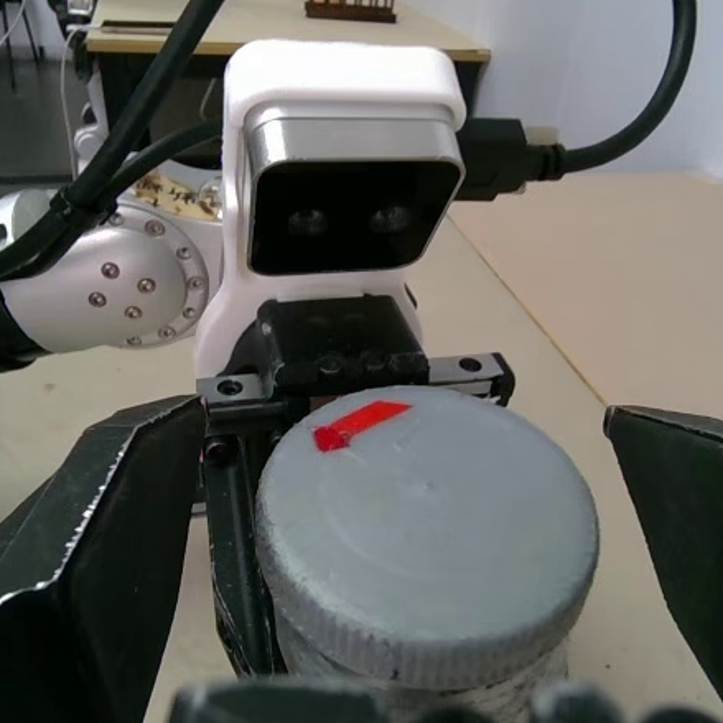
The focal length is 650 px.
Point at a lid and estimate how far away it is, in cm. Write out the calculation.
Pixel: (427, 531)
Endpoints: (257, 537), (597, 537)
Apparent size = 597 - 257 = 340 px
True size ≈ 4.3 cm
Depth = focal length * true size / apparent size = 650 * 4.3 / 340 = 8.2 cm
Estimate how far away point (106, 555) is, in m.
0.06
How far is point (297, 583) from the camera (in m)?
0.07
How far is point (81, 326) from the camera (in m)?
0.23
